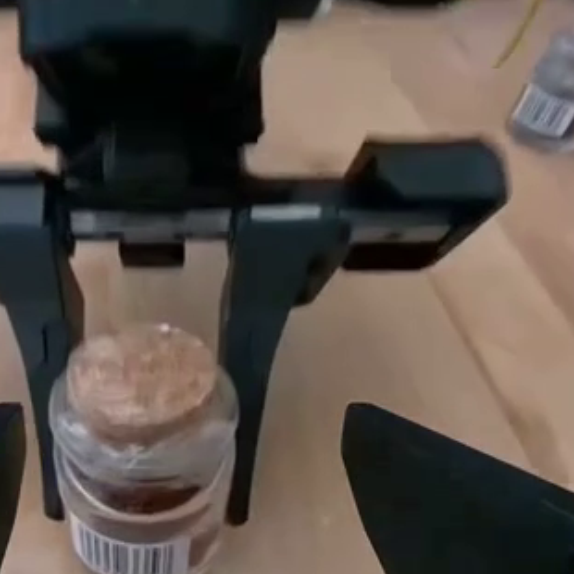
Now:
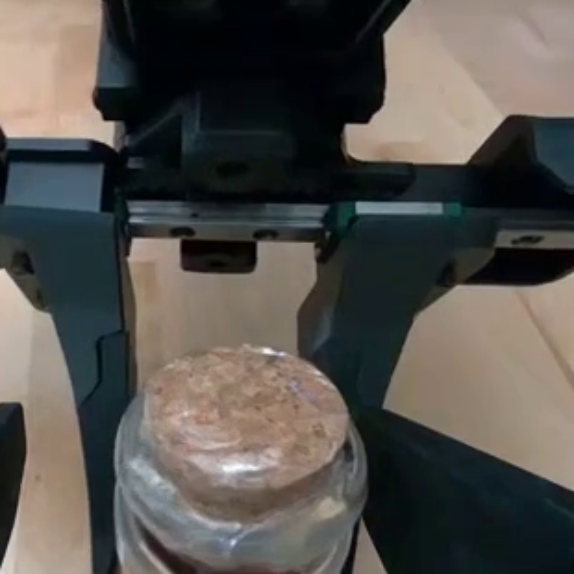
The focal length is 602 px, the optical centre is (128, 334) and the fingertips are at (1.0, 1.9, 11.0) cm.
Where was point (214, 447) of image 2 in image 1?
[116, 399]
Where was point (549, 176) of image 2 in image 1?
[390, 188]
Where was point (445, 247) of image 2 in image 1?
[310, 244]
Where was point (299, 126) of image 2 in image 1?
[194, 152]
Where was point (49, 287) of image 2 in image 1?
[3, 286]
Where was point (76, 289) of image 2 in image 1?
[25, 287]
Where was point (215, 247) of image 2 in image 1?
[142, 247]
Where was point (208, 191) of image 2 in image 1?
[129, 204]
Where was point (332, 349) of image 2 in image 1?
[230, 326]
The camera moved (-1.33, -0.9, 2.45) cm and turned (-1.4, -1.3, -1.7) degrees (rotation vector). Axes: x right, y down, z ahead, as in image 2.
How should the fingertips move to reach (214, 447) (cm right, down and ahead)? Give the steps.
Match in image 1: (116, 399)
Lens distortion: small
Without the rotation = (116, 399) rotated by (1.4, 1.3, 1.7) degrees = (128, 384)
Disparity in x = 128 - 214 = -86 px
Pixels from centre = 128 - 128 = 0 px
Depth = (focal length * move right - pixels from centre * move ahead) / disparity = (602 * (-1.33) - 0 * 2.45) / (-86) = (-800.66 - 0) / (-86) = -800.66 / (-86) = 9.3 cm
Right of the camera = (x - centre x) * depth / focal length = (214 - 128) * 9.3 / 602 = 1.3 cm
Down from the camera = (y - centre y) * depth / focal length = (447 - 334) * 9.3 / 602 = 1.7 cm
From the fingertips = (right, down, depth) - fingertips = (1.3, 1.7, 9.3) - (1.0, 1.9, 11.0) = (0.3, -0.2, -1.7) cm
Between the fingers? yes
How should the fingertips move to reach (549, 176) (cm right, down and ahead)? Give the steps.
Match in image 1: (390, 188)
Lens distortion: small
Without the rotation = (390, 188) rotated by (1.4, 1.3, 1.7) degrees = (413, 179)
Disparity in x = 413 - 549 = -136 px
Pixels from centre = 413 - 128 = 285 px
Depth = (focal length * move right - pixels from centre * move ahead) / disparity = (602 * (-1.33) - 285 * 2.45) / (-136) = (-800.66 - 698.25) / (-136) = -1498.91 / (-136) = 11.0 cm
Right of the camera = (x - centre x) * depth / focal length = (549 - 128) * 11.0 / 602 = 7.7 cm
Down from the camera = (y - centre y) * depth / focal length = (176 - 334) * 11.0 / 602 = -2.9 cm
From the fingertips = (right, down, depth) - fingertips = (7.7, -2.9, 11.0) - (1.0, 1.9, 11.0) = (6.7, -4.8, 0.0) cm
Between the fingers? no
